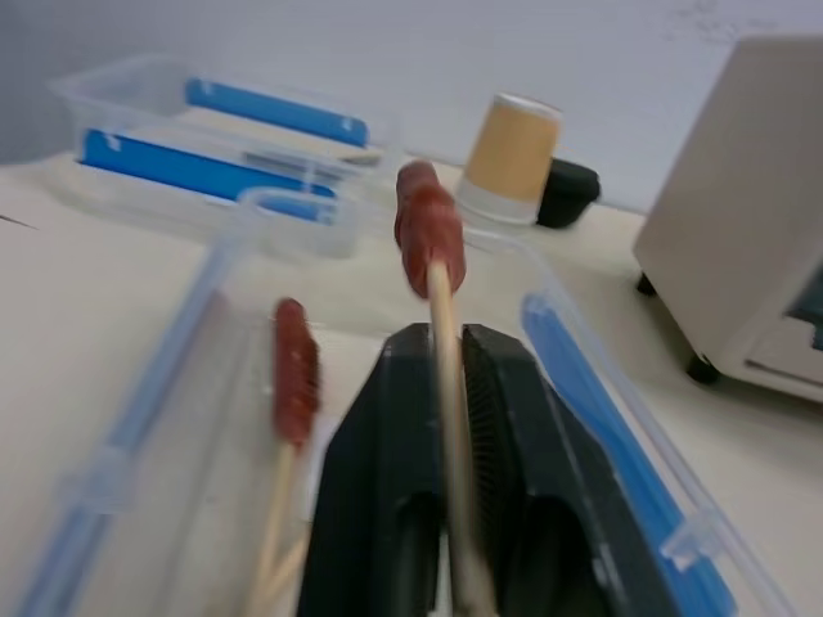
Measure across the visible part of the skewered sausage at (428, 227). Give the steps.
Real size ≈ 1.9 cm
Endpoints: (395, 237), (461, 219)
Apparent size = sqrt((461 - 395)^2 + (237 - 219)^2) = 68 px
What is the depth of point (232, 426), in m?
0.184
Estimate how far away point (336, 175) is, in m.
0.310
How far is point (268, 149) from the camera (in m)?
0.310
